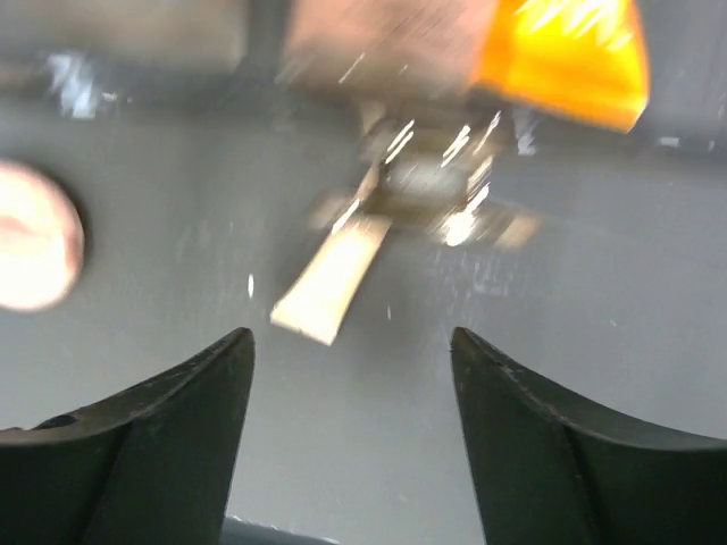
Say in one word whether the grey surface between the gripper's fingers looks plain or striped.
Plain
From where the camera sits, does the spot at 395,430 lie nearer than the spot at 289,57? (Y/N)
N
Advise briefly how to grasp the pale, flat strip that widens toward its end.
Pinch it across its narrow width.
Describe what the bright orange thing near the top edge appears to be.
It appears to be a shiny orange packet or wrapper.
What depth does the camera see the spot at pixel 333,278 at?
I'd say 19.3cm.
At what distance from the camera does the spot at 559,274 appear?
It's 19.5cm away.
